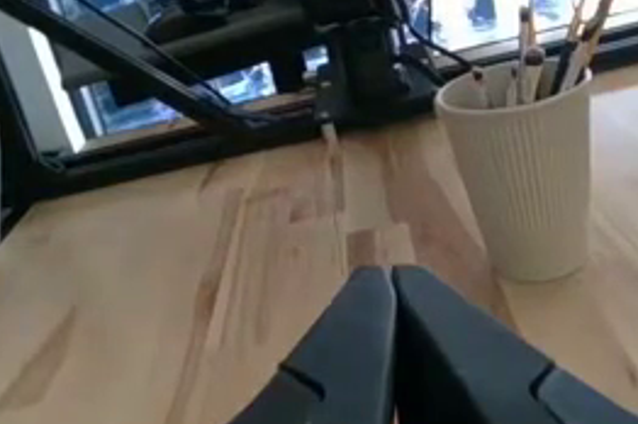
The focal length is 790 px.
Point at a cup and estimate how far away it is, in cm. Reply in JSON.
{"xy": [519, 144], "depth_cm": 40.2}
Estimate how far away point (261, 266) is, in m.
0.539
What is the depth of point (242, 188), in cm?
67.6
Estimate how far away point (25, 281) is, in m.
0.607
